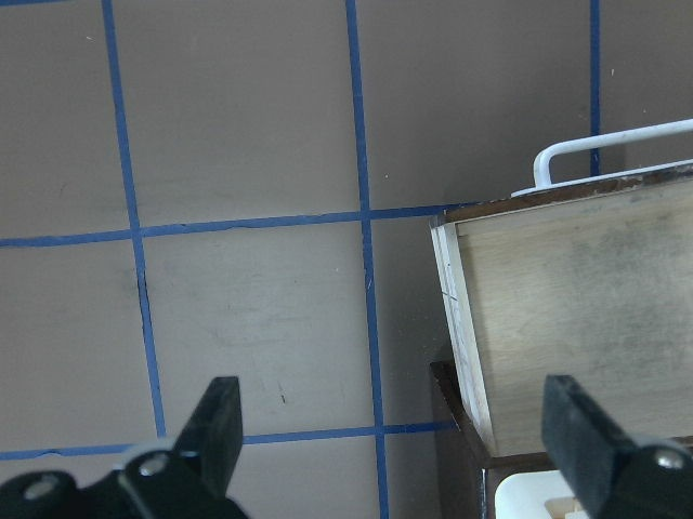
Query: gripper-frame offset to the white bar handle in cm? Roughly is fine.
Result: right: 12, up: 6, forward: 24
